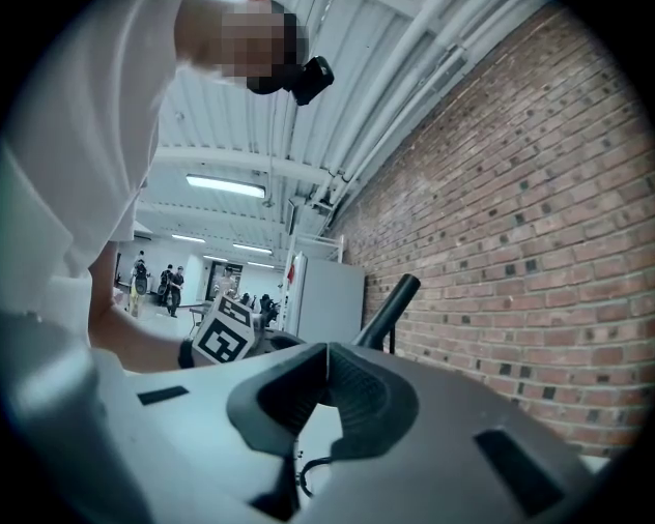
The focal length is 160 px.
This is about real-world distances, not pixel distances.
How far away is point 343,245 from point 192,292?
16.156 feet

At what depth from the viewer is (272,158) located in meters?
1.60

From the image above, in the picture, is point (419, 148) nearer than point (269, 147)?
Yes

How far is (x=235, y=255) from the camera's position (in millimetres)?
4056

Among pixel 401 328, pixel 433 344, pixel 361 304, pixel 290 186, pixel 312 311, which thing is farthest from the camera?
pixel 290 186

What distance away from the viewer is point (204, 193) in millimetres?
2382

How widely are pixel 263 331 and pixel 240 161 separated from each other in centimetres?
211.5

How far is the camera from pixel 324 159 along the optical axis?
5.818 ft

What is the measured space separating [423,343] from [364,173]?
1632 millimetres

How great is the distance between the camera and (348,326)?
1.12 meters

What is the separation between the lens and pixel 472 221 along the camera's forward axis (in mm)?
531

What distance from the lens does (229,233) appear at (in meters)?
3.61

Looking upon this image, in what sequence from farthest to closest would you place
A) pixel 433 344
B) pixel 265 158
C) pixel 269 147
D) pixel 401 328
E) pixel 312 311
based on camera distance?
pixel 265 158, pixel 269 147, pixel 312 311, pixel 401 328, pixel 433 344

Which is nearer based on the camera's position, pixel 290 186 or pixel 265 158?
pixel 265 158

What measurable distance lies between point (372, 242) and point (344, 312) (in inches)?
25.12

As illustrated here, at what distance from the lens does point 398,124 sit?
0.88 m

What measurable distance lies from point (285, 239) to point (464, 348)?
12.197 ft

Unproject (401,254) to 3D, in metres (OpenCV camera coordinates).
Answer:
(0.486, -0.051, 0.967)

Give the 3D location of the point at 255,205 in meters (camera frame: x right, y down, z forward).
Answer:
(-1.392, -1.091, 2.776)

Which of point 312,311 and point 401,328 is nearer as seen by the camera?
point 401,328

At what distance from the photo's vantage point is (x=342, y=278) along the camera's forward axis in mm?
1178

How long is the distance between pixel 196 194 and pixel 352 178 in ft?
9.77

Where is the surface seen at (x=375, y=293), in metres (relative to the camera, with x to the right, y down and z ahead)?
(0.370, 0.244, 1.160)
